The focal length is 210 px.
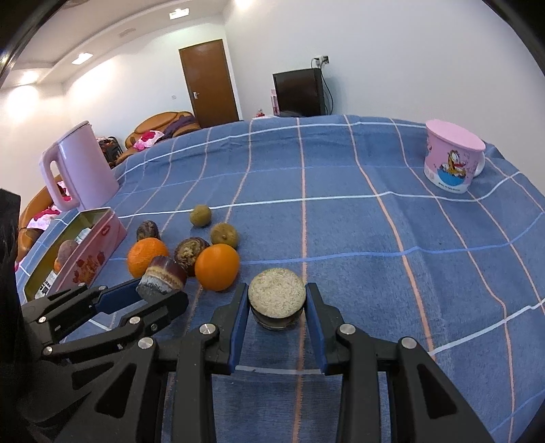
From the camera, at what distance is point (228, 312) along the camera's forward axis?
9.0cm

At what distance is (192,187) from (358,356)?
1.076 feet

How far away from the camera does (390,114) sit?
92.8cm

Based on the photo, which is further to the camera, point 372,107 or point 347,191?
point 372,107

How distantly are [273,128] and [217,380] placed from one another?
36.4 centimetres

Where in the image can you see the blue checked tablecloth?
(358, 239)

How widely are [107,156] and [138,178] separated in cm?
372.4

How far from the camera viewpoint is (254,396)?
0.100 metres

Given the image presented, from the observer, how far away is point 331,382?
0.100 m

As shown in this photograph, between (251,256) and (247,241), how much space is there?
2.0cm

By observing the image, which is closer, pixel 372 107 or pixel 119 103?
pixel 372 107

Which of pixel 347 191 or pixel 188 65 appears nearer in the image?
pixel 347 191

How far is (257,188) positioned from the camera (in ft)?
0.912

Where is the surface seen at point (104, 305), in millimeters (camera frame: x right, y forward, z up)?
(-125, 109, -52)

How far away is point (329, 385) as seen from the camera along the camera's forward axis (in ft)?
0.324

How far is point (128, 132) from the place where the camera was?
2.991m

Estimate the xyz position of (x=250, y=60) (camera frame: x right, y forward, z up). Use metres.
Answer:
(-0.351, 2.279, 2.572)

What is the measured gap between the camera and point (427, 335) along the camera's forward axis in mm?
101
